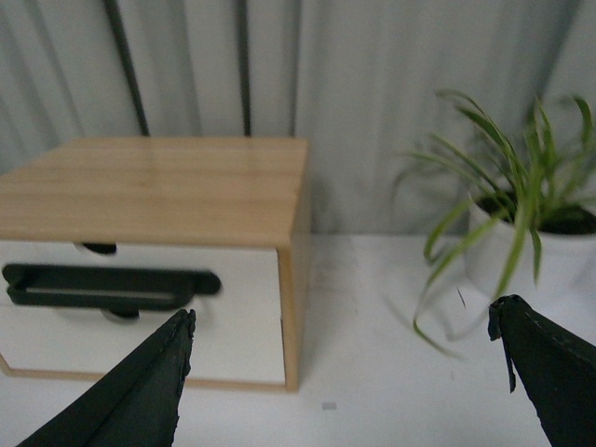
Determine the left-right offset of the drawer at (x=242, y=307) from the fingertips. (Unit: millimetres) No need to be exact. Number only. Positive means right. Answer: -60
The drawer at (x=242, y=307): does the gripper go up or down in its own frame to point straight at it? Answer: down
